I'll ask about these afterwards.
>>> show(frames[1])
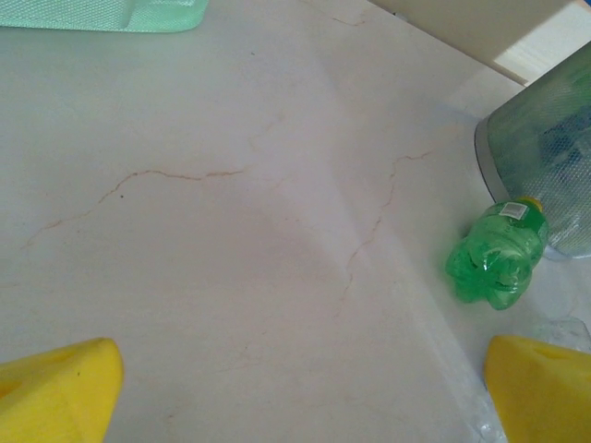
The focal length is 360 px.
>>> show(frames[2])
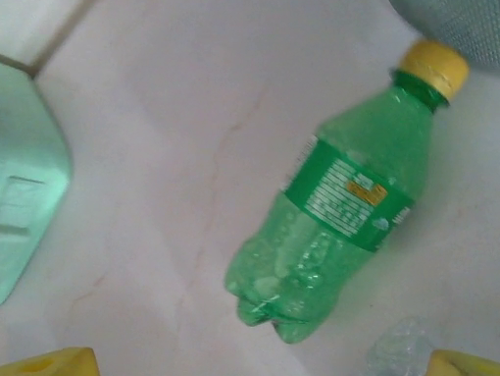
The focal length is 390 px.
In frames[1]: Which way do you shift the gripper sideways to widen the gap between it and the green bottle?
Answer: Left.
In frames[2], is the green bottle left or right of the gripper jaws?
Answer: Right.
